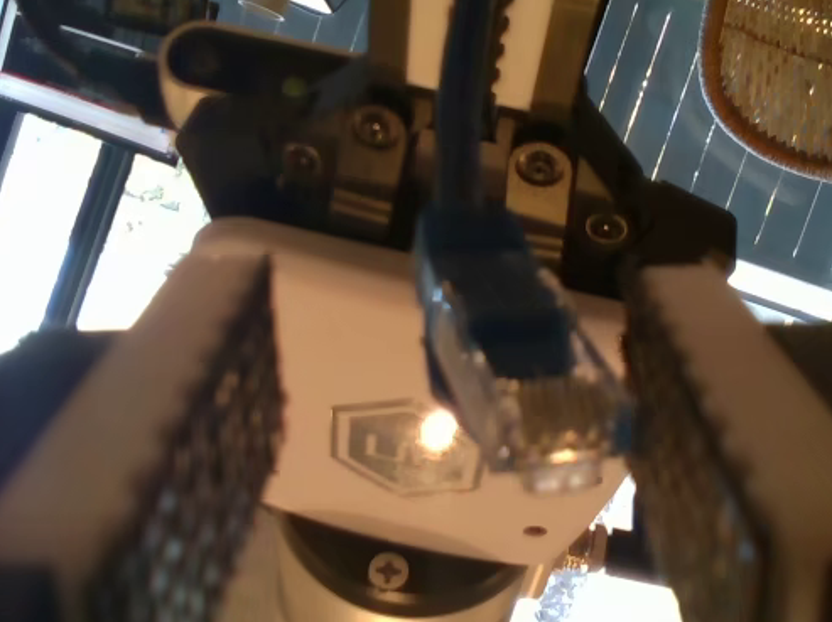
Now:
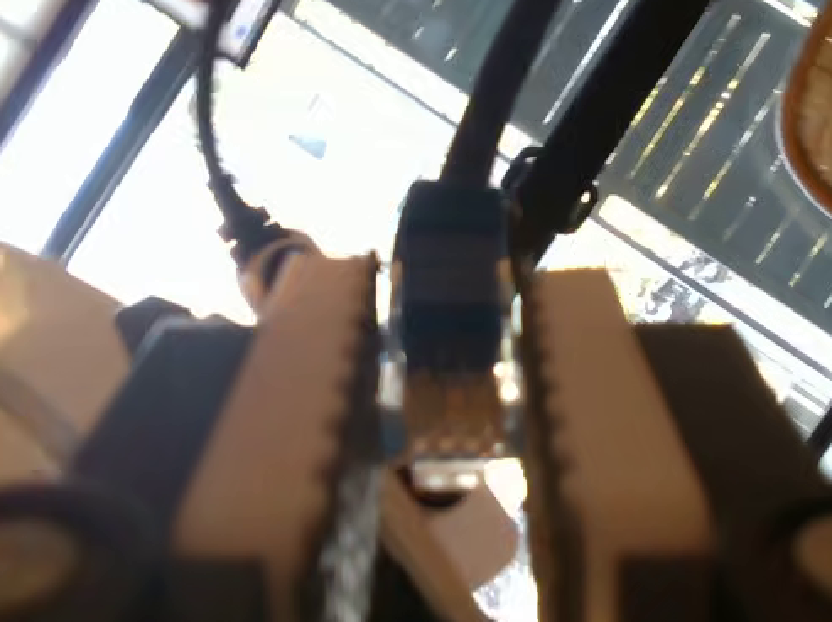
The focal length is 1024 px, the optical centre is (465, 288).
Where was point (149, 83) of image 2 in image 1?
[86, 204]
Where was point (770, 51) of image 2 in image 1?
[678, 28]
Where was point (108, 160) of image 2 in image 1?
[64, 289]
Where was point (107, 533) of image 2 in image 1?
on the gripper
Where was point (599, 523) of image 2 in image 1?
on the gripper
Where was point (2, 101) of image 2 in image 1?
out of view
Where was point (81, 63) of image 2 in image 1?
[14, 201]
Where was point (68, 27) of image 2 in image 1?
out of view
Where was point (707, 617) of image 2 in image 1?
on the gripper
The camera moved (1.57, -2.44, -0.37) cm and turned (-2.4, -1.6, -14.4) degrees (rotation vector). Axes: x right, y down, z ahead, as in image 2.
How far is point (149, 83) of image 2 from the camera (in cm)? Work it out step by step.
In image 1: (86, 204)
Lens distortion: small
Without the rotation = (86, 204) rotated by (2.4, 1.6, 14.4) degrees = (154, 74)
Disparity in y = 74 - 83 = -9 px, too small to triangulate
Depth ≈ 259.7 cm
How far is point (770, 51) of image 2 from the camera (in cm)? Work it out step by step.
In image 1: (678, 28)
Lens distortion: small
Without the rotation = (678, 28) rotated by (2.4, 1.6, 14.4) degrees = (775, 46)
Disparity in x = 775 - 770 = 5 px, too small to triangulate
Depth ≈ 292.9 cm
